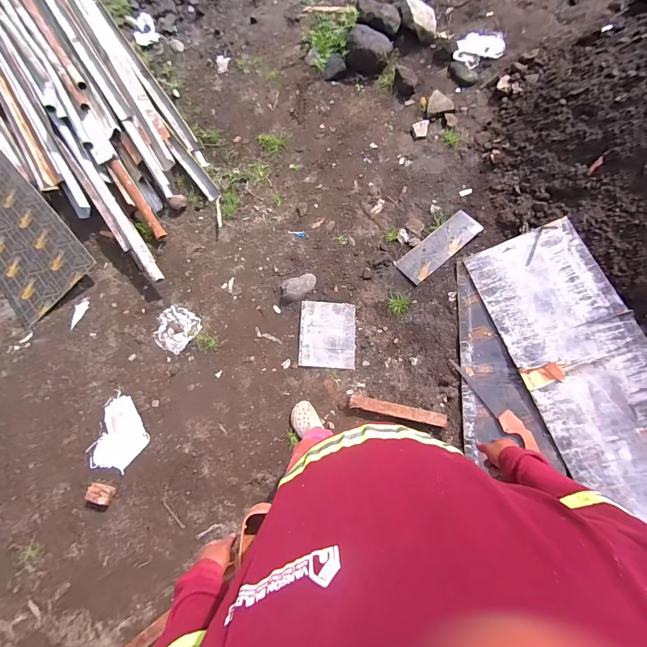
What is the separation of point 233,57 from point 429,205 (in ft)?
5.074

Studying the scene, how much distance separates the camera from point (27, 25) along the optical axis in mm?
1727

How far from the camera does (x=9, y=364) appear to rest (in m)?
1.410

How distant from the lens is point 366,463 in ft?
1.097

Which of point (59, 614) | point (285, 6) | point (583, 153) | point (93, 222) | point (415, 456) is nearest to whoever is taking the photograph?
point (415, 456)

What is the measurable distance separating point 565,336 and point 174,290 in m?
1.710

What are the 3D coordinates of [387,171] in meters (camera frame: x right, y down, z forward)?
(0.343, -0.815, 1.721)

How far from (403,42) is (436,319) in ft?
5.725

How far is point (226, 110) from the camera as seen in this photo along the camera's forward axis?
187.3 centimetres

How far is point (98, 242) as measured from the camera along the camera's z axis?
1.642m

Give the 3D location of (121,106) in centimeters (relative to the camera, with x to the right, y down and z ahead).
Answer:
(-106.8, -114.5, 170.2)

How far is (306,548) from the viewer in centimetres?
23.6

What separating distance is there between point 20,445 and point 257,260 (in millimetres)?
1220

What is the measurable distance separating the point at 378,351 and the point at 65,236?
1595mm

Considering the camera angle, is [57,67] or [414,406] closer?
[414,406]

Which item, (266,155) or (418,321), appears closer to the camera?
(418,321)

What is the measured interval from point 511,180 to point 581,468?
131.2cm

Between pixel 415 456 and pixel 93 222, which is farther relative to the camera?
pixel 93 222

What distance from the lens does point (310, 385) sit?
1411mm

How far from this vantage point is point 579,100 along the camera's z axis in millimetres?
1474

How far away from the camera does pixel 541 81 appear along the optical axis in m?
1.700

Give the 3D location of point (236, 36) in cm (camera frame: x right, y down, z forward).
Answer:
(-54.8, -180.2, 202.4)

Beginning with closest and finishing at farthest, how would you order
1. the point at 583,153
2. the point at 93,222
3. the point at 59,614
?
the point at 59,614 → the point at 583,153 → the point at 93,222
